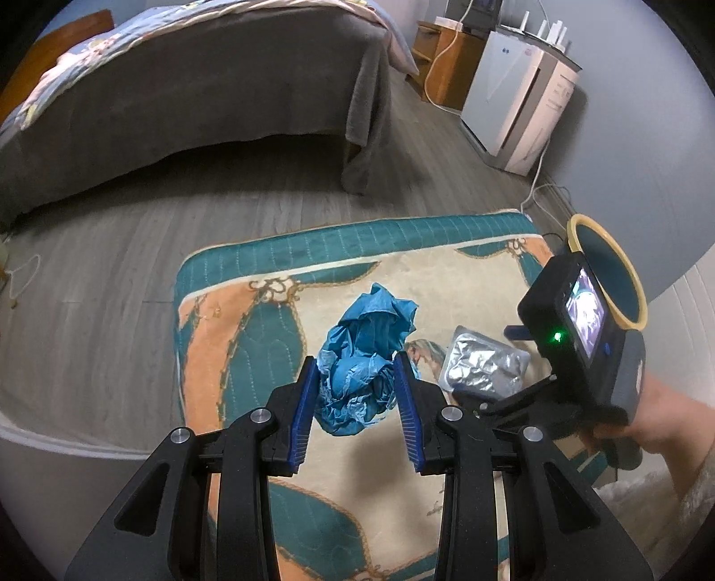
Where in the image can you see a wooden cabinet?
(443,58)

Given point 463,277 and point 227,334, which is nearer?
point 227,334

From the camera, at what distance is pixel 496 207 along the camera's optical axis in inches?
31.10

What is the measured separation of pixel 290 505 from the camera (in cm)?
17.0

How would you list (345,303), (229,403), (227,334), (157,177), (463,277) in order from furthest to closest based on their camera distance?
(157,177) > (463,277) > (345,303) > (227,334) > (229,403)

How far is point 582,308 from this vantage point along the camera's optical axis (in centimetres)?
13.2

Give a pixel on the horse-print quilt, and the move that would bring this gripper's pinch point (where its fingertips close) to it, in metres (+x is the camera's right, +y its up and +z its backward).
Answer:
(277, 309), offset (-0.076, 0.021, -0.125)

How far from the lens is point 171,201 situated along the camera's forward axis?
61.4cm

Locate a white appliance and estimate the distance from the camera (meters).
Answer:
(519,94), 0.647 meters

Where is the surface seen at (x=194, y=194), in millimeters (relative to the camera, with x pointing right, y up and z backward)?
(-459, 283, -636)

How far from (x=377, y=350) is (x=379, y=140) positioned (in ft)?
2.10

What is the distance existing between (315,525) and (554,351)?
0.719 ft

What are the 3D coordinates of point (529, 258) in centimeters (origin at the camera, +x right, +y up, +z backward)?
(24.8, 5.2, -34.0)

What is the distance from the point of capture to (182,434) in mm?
61

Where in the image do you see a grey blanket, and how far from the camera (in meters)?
(201, 90), 0.434 meters

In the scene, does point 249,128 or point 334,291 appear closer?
point 334,291

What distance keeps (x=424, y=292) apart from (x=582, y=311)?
17.6cm

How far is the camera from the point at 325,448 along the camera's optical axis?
202mm

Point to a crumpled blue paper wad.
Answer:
[364,358]

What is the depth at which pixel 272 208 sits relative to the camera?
64.0 cm

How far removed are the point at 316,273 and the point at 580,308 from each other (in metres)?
0.23

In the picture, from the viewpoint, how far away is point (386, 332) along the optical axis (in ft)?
0.42
